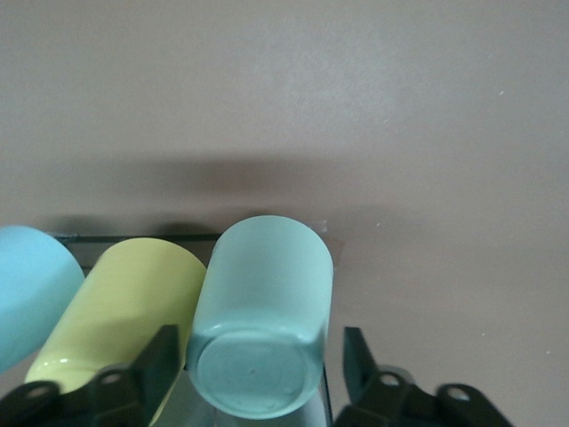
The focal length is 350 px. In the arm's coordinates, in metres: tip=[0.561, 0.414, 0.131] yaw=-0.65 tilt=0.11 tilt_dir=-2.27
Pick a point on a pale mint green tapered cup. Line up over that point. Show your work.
Pale mint green tapered cup: pixel (255, 347)
Spot straight below the gripper: (264, 340)
Offset right in the image ≈ -0.002 m
Offset up in the image ≈ 0.009 m (measured in the arm's xy plane; from this camera angle, the point appears below the landing spot)
Image right, in the arm's axes = (cos(yaw), sin(yaw)) = (cos(-0.65), sin(-0.65)) = (0.796, -0.605)
Image up, in the arm's axes = (-sin(yaw), cos(yaw)) = (0.605, 0.796)
Move = offset right × image right + offset up × image up = -0.002 × (0.796, -0.605) + 0.009 × (0.605, 0.796) = (0.004, 0.008) m
Target = tip + move = (0.561, 0.414) + (0.004, 0.008) = (0.565, 0.422) m
Distance to move = √(0.004² + 0.008²) = 0.009 m
Lined up before the move (within 0.02 m)? 0.009 < 0.02, so yes
